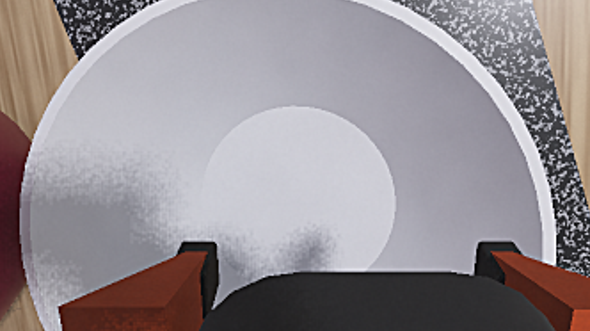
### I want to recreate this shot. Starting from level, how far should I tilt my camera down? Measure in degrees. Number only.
77

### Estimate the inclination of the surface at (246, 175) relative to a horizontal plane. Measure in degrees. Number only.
0

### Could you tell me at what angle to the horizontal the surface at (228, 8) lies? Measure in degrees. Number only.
63

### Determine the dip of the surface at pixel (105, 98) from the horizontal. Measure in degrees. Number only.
61

